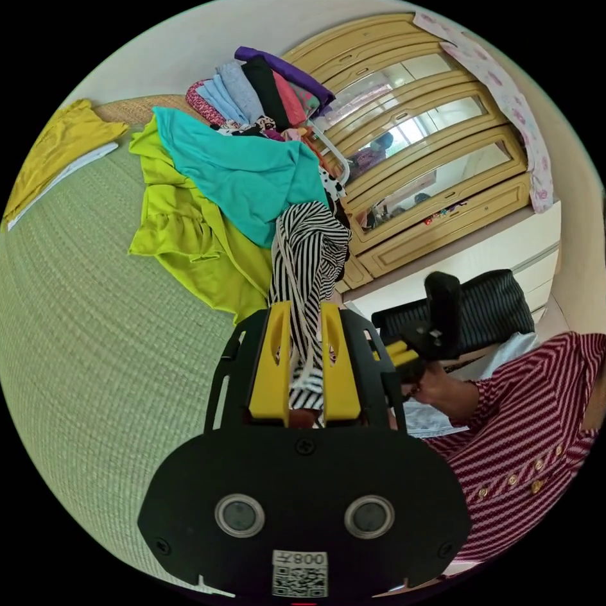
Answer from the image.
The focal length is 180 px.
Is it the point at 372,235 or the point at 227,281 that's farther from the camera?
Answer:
I'd go with the point at 372,235.
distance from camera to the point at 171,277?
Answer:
It's about 27.7 cm away.
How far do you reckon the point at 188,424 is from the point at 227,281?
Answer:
Approximately 27.0 cm.
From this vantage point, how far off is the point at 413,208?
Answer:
It's roughly 117.4 cm from the lens.
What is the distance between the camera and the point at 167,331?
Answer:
It's 24.5 cm away.
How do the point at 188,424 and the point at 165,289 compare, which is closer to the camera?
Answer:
Closer: the point at 188,424
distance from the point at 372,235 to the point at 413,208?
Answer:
Around 42.1 cm.
